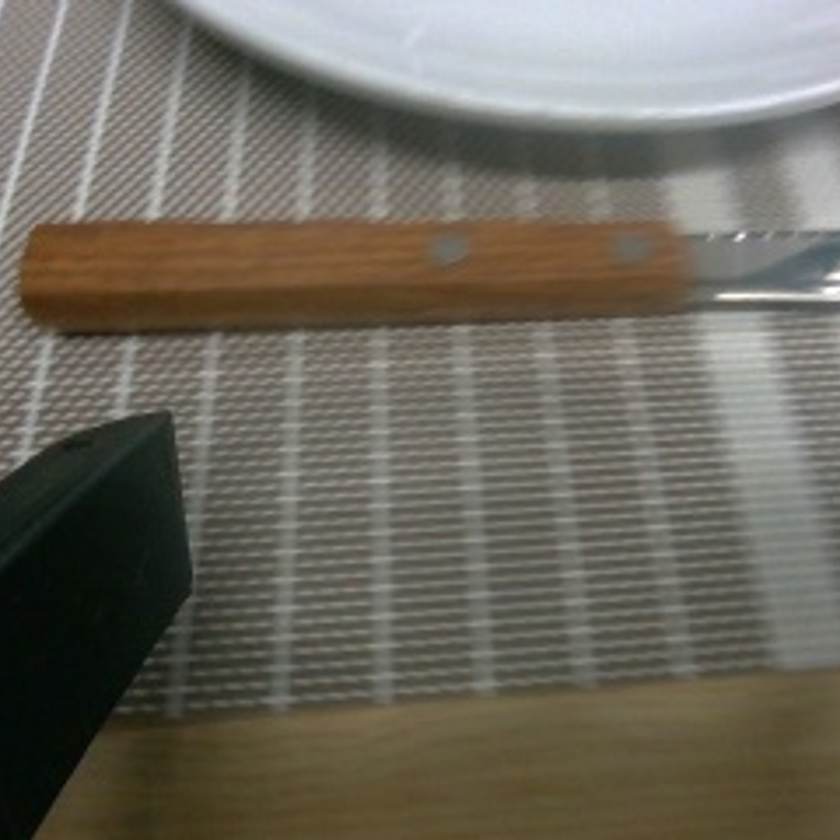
The width of the brown wooden handle is 0.6 in.
Along its longest axis, the brown wooden handle measures 3.8 in.
The depth at the white plate is 5.5 in.
